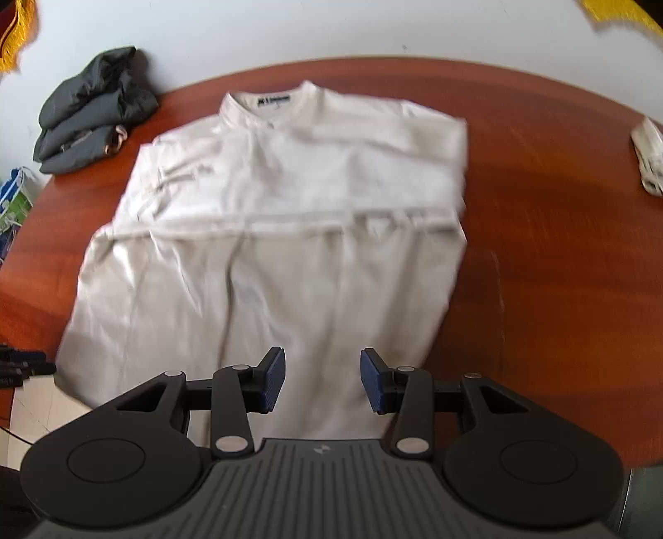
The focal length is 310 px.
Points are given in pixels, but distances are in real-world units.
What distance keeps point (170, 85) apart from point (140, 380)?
0.736 metres

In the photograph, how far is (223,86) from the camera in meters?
0.561

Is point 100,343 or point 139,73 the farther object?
point 139,73

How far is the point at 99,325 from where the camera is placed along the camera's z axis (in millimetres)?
308

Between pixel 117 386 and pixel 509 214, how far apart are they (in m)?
0.470

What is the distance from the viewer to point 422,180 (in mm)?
294

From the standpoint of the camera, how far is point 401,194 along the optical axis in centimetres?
29.6

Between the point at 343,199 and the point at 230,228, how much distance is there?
0.423ft

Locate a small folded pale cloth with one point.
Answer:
[648, 157]

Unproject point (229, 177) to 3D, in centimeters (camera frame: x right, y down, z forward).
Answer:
(-11.7, -12.7, 37.0)

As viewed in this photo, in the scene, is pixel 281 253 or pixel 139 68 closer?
pixel 281 253

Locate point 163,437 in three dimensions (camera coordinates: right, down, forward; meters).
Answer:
(-0.034, 0.035, 0.052)

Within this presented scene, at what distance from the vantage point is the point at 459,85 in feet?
1.378

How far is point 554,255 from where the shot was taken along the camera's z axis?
0.812 ft

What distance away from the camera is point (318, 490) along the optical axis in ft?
0.141

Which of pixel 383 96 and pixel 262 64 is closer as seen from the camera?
pixel 383 96

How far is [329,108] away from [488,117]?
0.809 ft

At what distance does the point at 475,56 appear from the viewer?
0.454 metres
